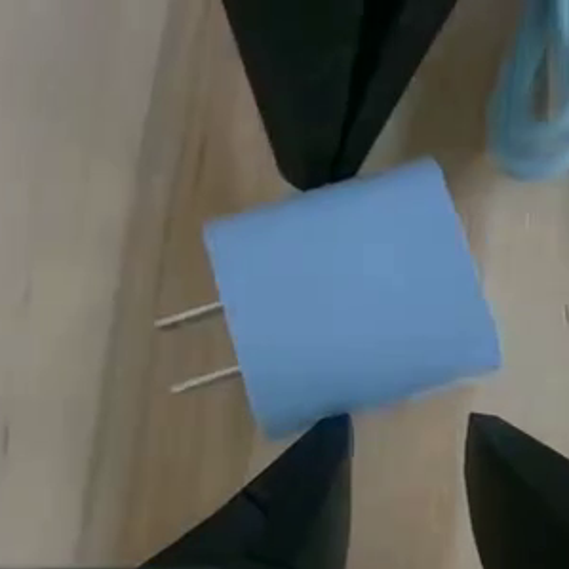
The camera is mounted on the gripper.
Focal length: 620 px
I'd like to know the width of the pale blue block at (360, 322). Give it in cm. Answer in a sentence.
I'd estimate 4.0 cm.
